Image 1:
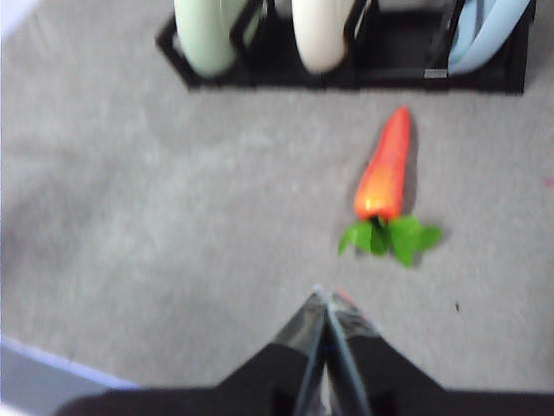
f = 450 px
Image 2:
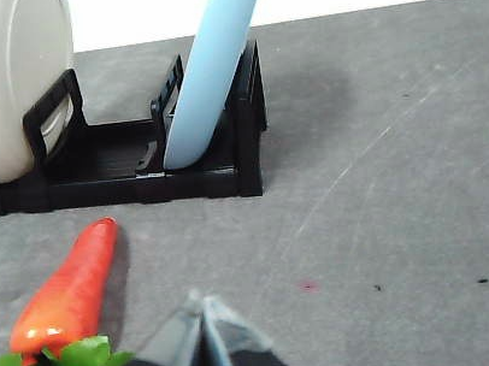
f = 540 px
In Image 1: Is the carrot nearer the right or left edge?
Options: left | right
right
